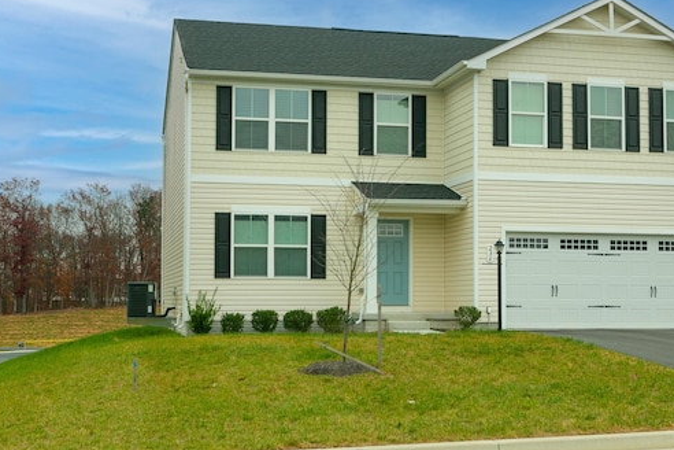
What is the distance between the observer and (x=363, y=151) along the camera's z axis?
2259 centimetres

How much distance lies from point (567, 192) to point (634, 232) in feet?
6.23

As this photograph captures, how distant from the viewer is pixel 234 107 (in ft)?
72.4

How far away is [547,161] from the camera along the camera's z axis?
2142 centimetres

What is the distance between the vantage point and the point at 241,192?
2181cm

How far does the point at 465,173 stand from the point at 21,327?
1295 inches

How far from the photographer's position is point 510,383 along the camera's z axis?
13596mm

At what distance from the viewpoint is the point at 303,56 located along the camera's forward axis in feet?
77.3

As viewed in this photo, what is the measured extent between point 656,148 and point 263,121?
31.1 ft

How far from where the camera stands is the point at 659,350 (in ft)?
54.1

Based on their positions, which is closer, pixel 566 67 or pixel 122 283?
pixel 566 67

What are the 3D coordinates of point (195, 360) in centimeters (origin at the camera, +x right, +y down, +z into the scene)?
(-246, 234, 1603)

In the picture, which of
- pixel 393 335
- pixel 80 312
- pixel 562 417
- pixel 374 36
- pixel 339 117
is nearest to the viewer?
pixel 562 417

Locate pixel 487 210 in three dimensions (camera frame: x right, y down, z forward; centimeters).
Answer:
(343, -33, 2094)

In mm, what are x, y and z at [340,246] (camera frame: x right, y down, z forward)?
(83, 509, 22083)

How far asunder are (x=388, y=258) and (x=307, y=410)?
1089 centimetres

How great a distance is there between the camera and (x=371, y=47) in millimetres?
25392

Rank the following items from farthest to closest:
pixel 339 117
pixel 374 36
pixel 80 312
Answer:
pixel 80 312
pixel 374 36
pixel 339 117

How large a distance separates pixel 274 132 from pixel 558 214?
7000 millimetres

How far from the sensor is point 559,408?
12069 millimetres

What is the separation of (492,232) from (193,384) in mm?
9350
